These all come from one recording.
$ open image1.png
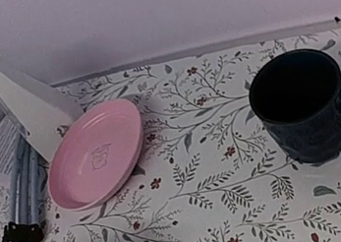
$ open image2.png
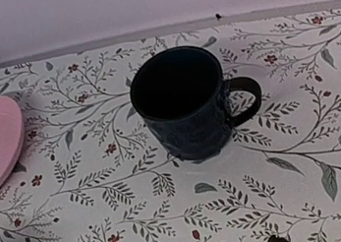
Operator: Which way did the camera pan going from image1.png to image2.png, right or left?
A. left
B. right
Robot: B
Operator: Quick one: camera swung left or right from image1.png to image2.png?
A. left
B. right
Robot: B
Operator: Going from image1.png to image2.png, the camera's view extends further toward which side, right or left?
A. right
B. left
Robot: A
